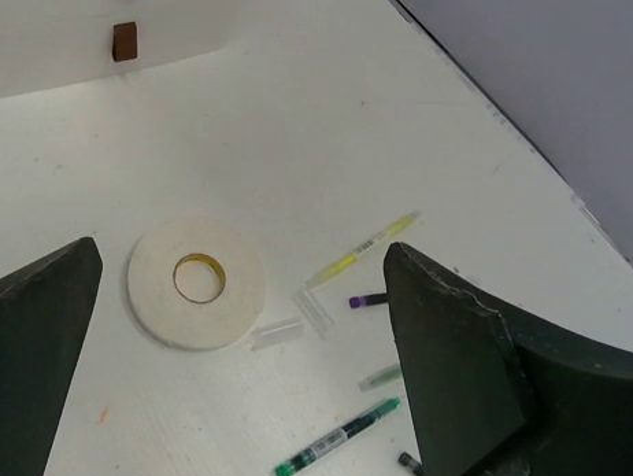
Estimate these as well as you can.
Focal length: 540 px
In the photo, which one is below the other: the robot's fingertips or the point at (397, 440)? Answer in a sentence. In the photo, the point at (397, 440) is below the robot's fingertips.
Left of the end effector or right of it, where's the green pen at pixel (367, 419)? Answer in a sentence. Relative to the end effector, the green pen at pixel (367, 419) falls on the right.
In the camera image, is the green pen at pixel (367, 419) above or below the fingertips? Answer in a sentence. In the camera image, the green pen at pixel (367, 419) is below the fingertips.
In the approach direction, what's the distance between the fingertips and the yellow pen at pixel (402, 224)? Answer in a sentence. Only counting the approach direction, the yellow pen at pixel (402, 224) is forward of the fingertip plane by 9.0 in.
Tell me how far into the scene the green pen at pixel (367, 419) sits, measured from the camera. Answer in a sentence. From the look of it, the green pen at pixel (367, 419) is 16.1 in from the camera.
